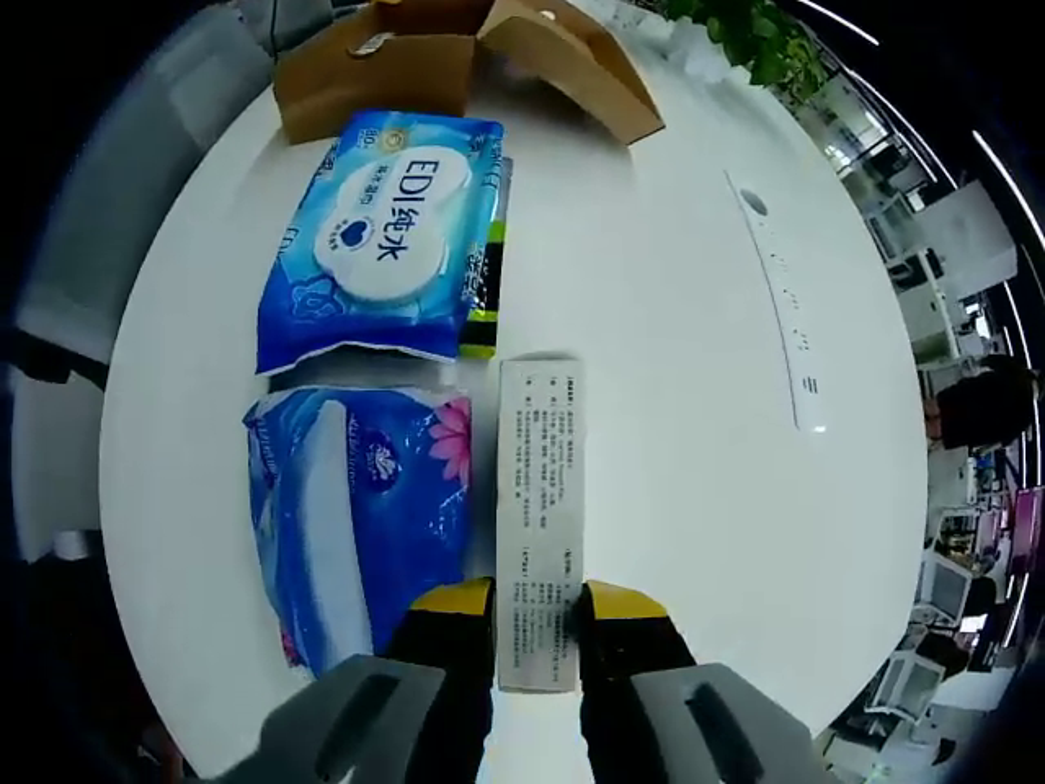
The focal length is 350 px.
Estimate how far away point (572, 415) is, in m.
0.111
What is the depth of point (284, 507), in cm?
8.7
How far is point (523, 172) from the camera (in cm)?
20.1
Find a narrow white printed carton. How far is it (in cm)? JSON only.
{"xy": [539, 507], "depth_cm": 10.6}
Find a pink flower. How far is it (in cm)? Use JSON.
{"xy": [351, 507], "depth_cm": 9.5}
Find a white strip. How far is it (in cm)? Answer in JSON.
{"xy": [782, 311], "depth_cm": 24.5}
